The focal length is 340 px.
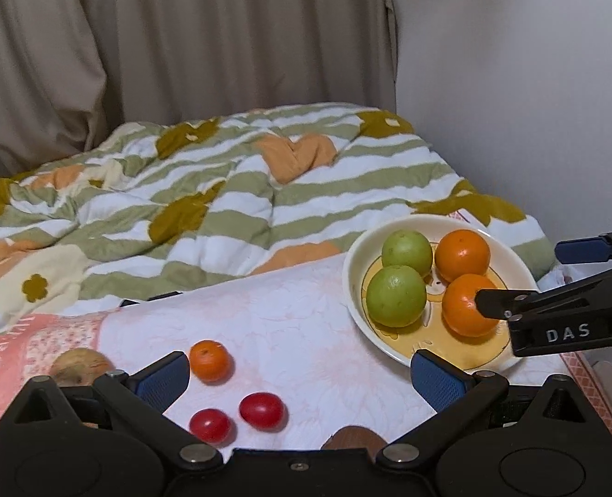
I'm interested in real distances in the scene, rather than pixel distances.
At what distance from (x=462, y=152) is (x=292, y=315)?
3.063 ft

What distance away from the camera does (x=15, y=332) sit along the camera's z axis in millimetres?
325

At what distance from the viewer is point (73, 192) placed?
0.81 m

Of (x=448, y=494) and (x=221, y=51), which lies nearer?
(x=448, y=494)

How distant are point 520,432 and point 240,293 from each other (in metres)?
0.32

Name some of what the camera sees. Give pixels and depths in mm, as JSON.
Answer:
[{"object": "pink cloth", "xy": [301, 323], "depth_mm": 318}, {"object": "cream plate", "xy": [354, 278], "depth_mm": 327}, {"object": "white wall", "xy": [532, 92], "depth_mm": 654}, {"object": "brown fruit", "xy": [79, 364], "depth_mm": 224}]

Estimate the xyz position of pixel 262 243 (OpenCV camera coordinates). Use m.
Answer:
(-0.085, -0.009, 0.675)

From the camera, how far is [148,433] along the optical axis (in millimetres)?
63

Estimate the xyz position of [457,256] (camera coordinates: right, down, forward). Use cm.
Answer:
(14.7, 0.6, 31.3)

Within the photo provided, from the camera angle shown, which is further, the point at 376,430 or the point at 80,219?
the point at 80,219

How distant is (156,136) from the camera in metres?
1.06

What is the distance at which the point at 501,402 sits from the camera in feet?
0.27

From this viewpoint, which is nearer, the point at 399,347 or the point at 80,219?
the point at 399,347

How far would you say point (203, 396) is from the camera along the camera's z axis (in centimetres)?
26.5

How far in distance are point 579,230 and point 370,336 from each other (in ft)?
2.31

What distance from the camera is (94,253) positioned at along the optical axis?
2.163 feet

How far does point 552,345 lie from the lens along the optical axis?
139mm

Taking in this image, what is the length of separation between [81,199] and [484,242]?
0.94 m
